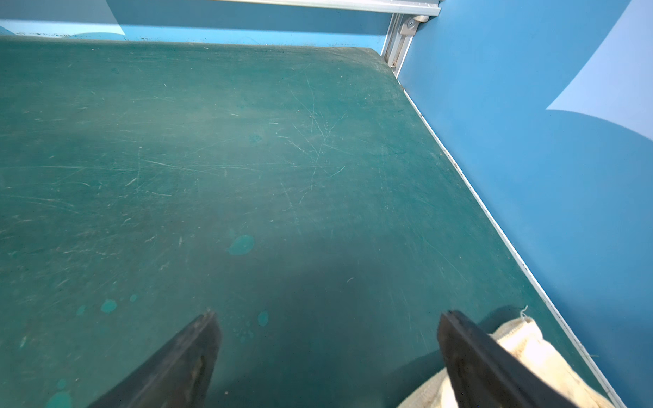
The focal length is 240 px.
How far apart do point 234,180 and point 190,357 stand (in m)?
0.162

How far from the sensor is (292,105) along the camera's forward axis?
11.57 inches

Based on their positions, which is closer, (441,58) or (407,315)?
(407,315)

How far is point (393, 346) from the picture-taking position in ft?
0.547

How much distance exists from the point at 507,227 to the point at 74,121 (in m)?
0.469

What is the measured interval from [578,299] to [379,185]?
203 millimetres

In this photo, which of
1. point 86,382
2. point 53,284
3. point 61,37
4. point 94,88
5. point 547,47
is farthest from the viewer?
point 61,37

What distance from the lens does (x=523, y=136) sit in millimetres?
249

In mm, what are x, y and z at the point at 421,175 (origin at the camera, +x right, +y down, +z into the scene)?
(104, -30, 261)

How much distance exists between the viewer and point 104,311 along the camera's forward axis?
0.150 meters

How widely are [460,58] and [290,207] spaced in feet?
0.963

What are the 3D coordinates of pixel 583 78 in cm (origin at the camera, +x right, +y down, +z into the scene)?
(22.0, -10.0, 20.1)

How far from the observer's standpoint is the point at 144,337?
0.482 ft

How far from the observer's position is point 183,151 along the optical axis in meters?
0.228

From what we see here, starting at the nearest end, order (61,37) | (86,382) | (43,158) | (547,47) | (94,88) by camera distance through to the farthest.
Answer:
1. (86,382)
2. (43,158)
3. (547,47)
4. (94,88)
5. (61,37)

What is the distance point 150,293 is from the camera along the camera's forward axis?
159 mm

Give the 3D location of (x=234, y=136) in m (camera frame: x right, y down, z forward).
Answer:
(-0.098, -0.067, 0.249)

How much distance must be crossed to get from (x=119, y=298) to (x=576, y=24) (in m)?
0.407

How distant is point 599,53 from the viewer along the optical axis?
19.0 cm

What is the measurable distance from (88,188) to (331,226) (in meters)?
0.204

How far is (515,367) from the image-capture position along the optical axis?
6.8 cm

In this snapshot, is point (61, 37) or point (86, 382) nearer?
point (86, 382)
